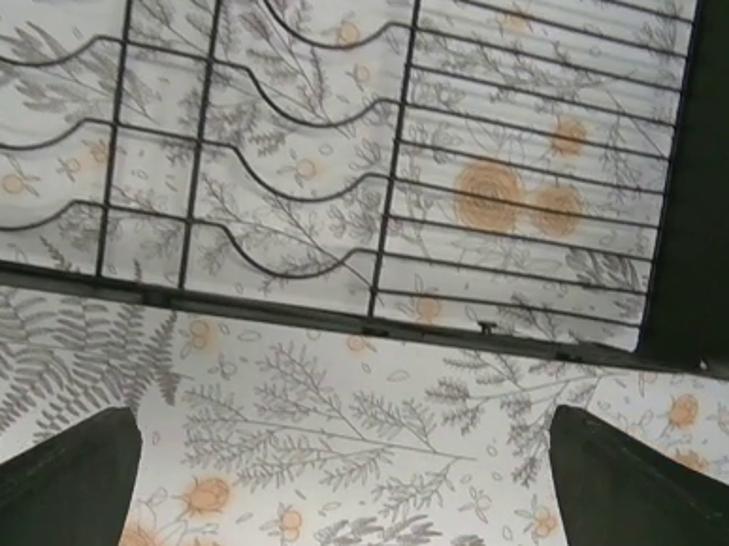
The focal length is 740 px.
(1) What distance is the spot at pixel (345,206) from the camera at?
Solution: ~37.3 centimeters
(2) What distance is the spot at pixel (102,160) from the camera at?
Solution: ~34.3 centimeters
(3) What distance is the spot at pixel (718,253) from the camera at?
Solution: ~35.3 centimeters
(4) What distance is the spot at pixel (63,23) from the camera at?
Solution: ~33.7 centimeters
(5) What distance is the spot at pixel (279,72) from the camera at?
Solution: ~36.3 centimeters
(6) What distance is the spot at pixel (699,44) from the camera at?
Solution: ~41.1 centimeters
